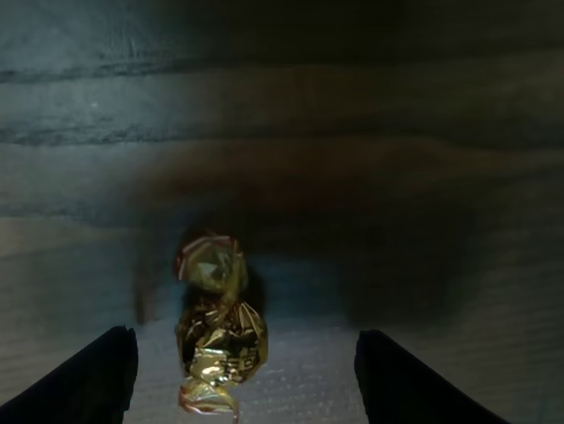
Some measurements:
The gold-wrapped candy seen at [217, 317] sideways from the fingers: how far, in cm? 0.8 left
